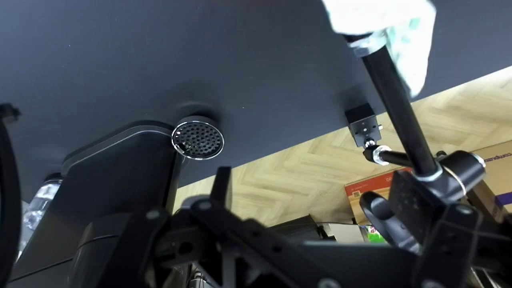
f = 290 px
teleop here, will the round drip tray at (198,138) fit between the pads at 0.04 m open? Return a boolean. false
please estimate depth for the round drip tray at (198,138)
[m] Roughly 0.512 m from the viewpoint.
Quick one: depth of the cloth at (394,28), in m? Somewhere near 0.215 m.
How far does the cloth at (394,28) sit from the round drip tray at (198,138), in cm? Roughly 36.7 cm.
